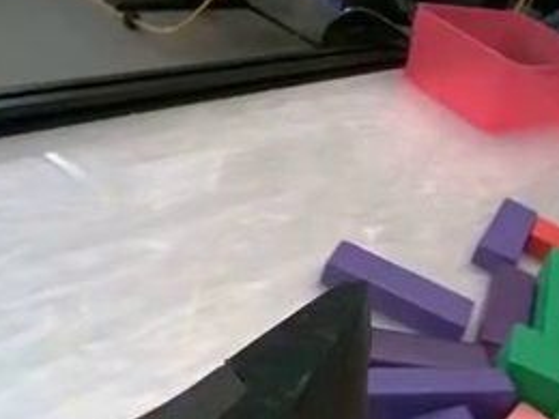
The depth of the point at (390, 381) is 10.8 inches.
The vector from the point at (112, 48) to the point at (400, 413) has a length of 93.2 inches.
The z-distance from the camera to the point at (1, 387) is 10.2 inches.
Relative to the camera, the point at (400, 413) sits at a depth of 10.7 inches.
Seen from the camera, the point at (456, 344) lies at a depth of 11.8 inches.
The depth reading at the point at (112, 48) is 97.4 inches.
